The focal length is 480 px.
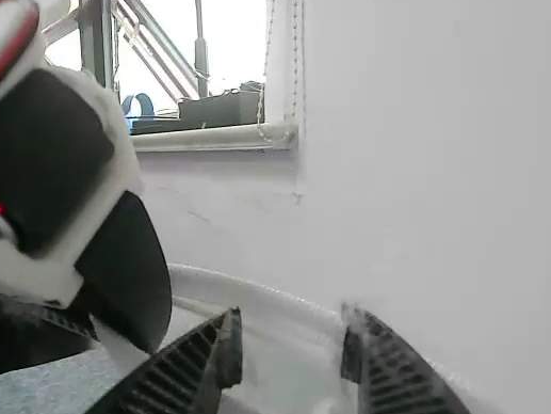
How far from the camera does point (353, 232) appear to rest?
54.9cm

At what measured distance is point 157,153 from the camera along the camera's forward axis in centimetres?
84.5

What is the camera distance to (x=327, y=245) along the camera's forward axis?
57.8 centimetres

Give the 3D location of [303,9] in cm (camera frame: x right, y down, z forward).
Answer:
(3.3, -23.3, 57.7)

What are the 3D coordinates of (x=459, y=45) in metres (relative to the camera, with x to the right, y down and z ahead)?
(0.168, -0.147, 0.443)

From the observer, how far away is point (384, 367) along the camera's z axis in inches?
3.94

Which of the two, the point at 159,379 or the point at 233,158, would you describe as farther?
the point at 233,158

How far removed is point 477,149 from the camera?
1.436ft

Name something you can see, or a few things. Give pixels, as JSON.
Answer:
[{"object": "window", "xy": [198, 32]}]

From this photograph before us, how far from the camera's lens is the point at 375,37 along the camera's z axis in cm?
50.7

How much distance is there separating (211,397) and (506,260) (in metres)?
0.391

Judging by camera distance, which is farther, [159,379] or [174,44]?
[174,44]

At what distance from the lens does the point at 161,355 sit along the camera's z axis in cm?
10.4

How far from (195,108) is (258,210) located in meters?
0.198

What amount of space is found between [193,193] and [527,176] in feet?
1.645

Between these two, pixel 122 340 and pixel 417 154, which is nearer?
pixel 122 340

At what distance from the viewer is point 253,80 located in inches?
25.65

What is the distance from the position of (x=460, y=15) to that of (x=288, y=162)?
0.841 feet
